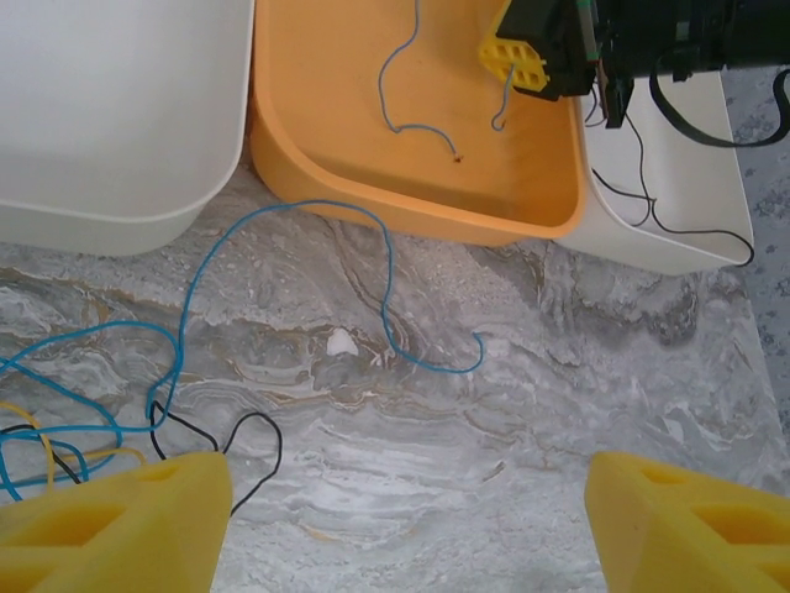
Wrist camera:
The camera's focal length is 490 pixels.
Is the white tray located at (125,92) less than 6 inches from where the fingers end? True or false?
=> false
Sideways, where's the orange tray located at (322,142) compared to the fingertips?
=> Maybe 58 millimeters to the left.
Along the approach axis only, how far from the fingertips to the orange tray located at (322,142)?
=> 276 millimeters more.
